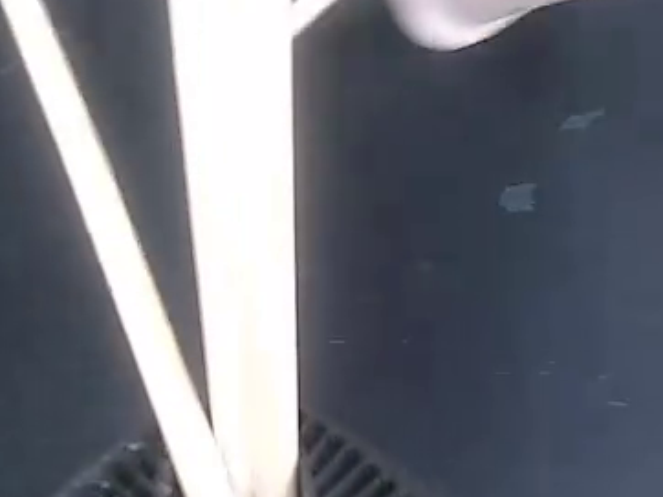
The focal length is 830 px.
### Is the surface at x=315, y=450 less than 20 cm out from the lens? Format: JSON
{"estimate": true}

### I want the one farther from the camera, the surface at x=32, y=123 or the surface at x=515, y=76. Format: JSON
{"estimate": "surface at x=515, y=76"}

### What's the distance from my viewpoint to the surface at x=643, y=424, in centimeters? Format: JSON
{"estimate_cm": 31.0}

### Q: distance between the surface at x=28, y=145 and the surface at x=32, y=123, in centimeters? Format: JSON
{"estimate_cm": 0.5}

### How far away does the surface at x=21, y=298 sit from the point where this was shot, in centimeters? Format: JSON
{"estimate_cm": 20.2}

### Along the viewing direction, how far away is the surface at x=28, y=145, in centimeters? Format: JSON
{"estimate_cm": 20.2}

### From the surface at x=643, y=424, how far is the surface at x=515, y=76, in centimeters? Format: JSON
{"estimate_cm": 13.9}

